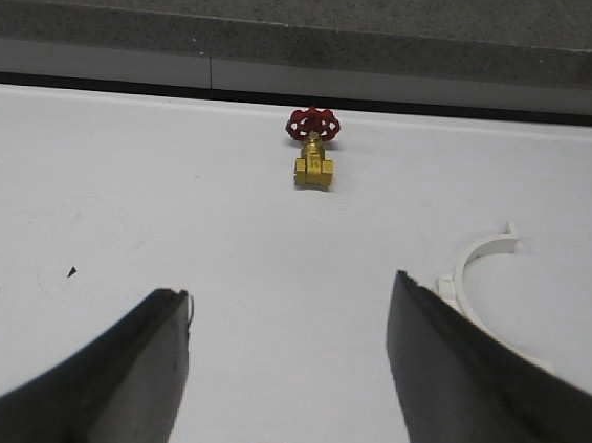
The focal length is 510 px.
Q1. How far into the scene is the spot at (283, 117), counting from the camera? Report lengths in centimetres. Roughly is fine. Answer in JSON.
A1. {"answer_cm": 54}

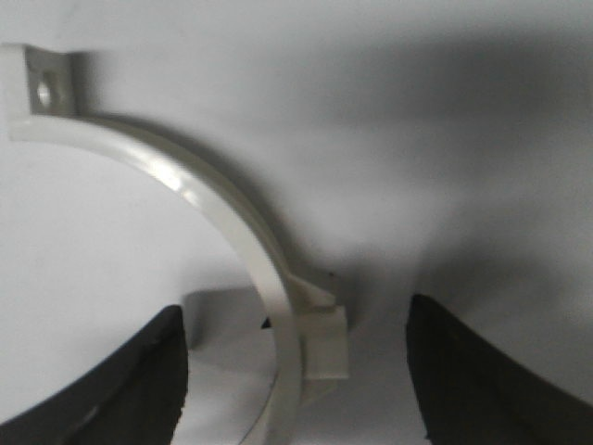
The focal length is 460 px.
Q2. How far into the scene is the spot at (308, 147), counting from the camera? Report lengths in centimetres. Roughly is fine. Answer in JSON.
A2. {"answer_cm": 12}

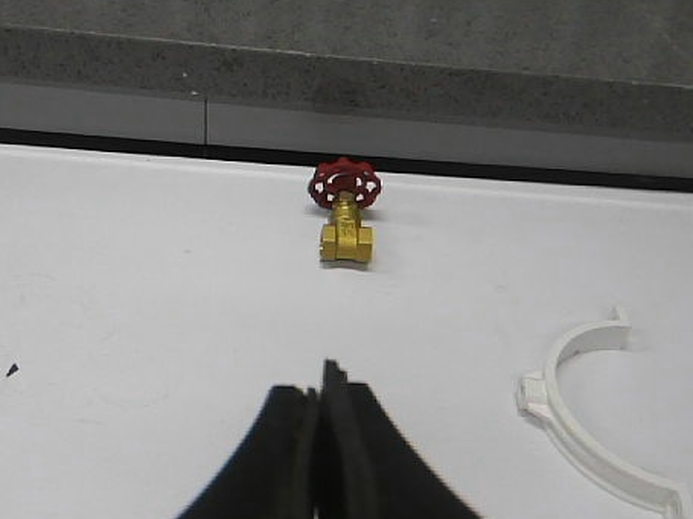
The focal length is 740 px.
Q3. How far into the scene is the spot at (492, 490), counting from the camera? Report lengths in centimetres. Roughly is fine. Answer in JSON.
A3. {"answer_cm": 38}

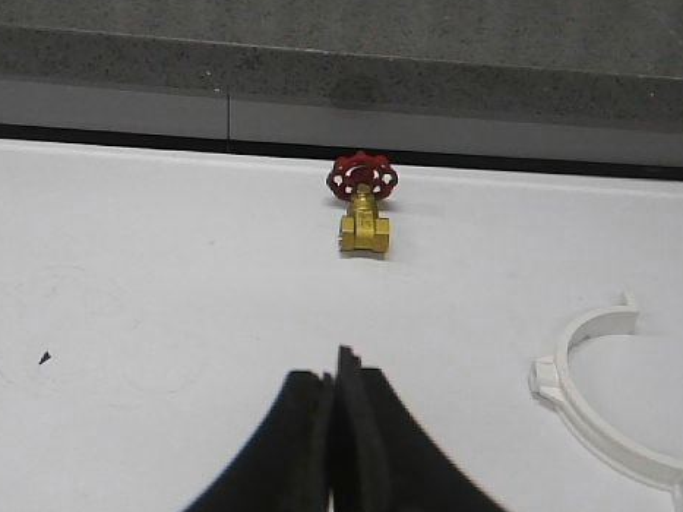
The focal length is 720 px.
Q4. How far into the scene is the spot at (340, 499), counting from the camera? Report lengths in centimetres. Roughly is fine. Answer in JSON.
A4. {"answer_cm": 11}

